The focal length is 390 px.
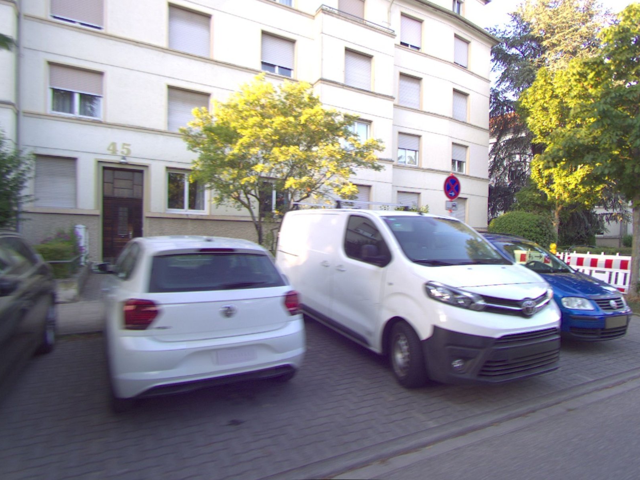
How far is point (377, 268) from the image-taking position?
438 cm

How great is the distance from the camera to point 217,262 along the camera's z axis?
3.64 meters

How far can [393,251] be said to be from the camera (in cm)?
427

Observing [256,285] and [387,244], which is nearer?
[256,285]

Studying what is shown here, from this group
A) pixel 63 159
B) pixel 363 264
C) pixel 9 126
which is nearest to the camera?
pixel 363 264

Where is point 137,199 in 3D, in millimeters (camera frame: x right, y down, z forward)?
(-6837, -1454, 15169)

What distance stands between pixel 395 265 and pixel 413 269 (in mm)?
258

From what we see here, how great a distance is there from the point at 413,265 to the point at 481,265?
828 mm

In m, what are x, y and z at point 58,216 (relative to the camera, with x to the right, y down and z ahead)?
(-8.78, -0.75, 13.72)

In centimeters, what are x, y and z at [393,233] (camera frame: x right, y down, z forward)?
(84, -7, 445)

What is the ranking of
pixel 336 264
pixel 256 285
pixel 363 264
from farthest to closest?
pixel 336 264
pixel 363 264
pixel 256 285

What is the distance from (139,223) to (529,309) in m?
14.4

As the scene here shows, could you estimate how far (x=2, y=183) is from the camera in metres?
9.48

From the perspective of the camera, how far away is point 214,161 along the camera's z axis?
11251mm

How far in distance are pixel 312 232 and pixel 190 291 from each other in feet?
9.89

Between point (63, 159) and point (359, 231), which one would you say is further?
point (63, 159)

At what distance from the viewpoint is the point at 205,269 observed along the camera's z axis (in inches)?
137

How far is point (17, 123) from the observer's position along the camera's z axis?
43.1 ft

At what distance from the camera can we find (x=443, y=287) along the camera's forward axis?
12.2 ft

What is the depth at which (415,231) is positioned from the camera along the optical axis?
4.44 meters

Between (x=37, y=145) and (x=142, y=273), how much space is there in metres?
13.2

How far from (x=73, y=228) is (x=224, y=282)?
10205 millimetres

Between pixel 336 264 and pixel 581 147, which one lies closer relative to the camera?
pixel 336 264
